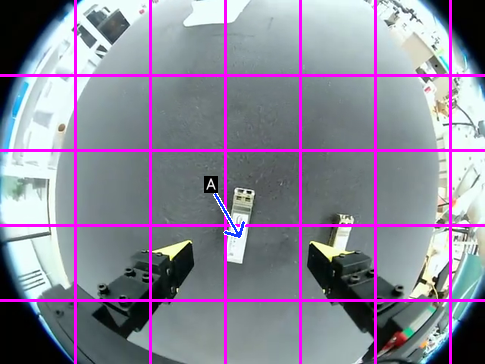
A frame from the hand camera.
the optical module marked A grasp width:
1.4 cm.
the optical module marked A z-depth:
10.8 cm.
